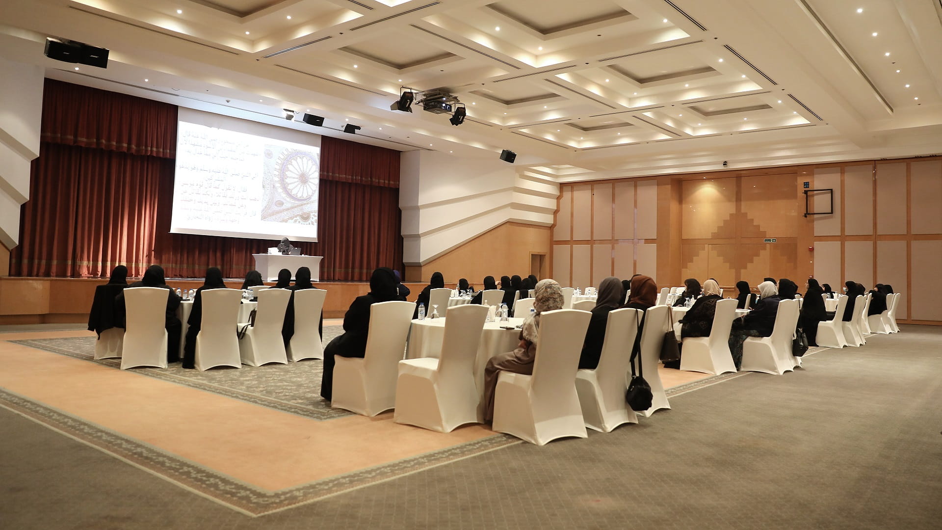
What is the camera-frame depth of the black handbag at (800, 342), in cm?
747.3
